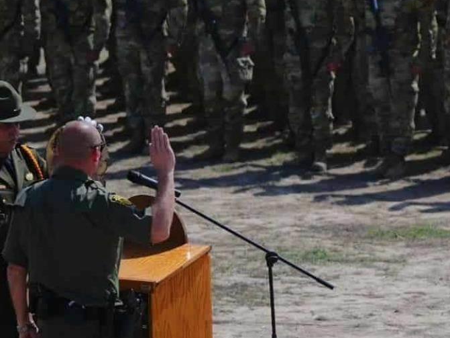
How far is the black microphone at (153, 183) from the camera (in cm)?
1287.6
